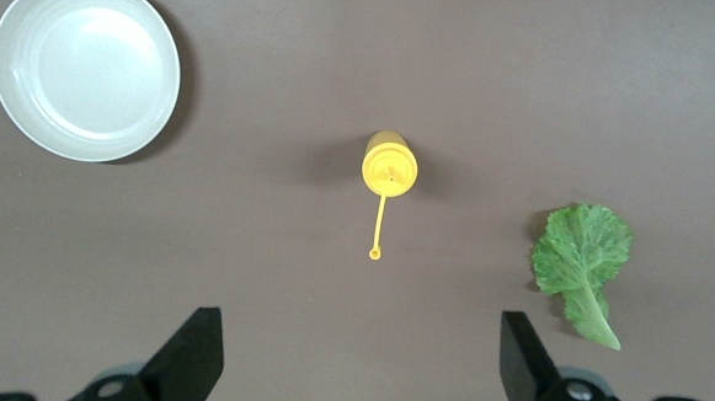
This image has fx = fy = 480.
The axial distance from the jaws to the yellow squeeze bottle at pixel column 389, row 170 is 0.239 meters.
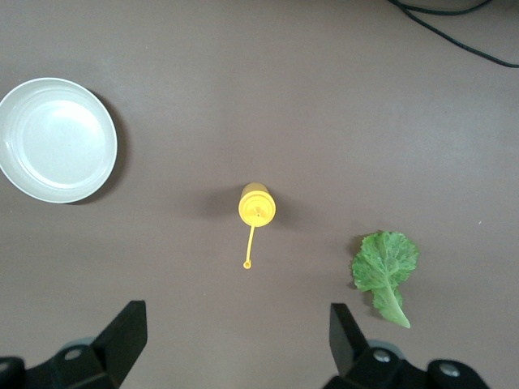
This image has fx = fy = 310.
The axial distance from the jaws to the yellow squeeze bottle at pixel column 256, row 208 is 0.234 meters.
